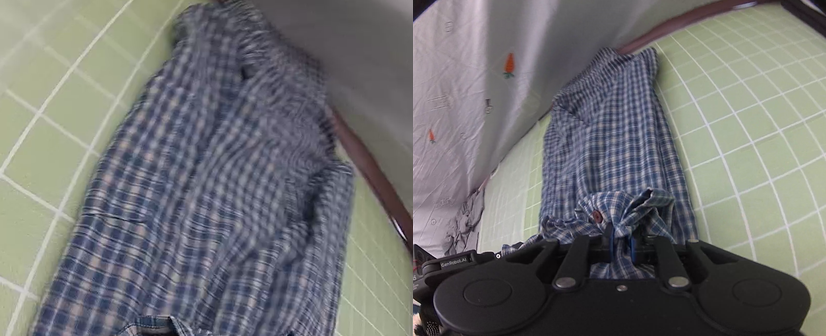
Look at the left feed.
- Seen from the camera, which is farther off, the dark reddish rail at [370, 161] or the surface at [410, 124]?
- The dark reddish rail at [370, 161].
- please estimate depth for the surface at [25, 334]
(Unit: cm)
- 15.1 cm.
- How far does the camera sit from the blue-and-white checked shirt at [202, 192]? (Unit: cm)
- 25.7 cm.
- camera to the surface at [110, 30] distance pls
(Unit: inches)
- 11.0 in.
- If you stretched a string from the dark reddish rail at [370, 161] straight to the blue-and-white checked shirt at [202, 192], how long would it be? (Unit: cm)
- 40.0 cm.
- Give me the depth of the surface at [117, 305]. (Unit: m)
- 0.177 m.
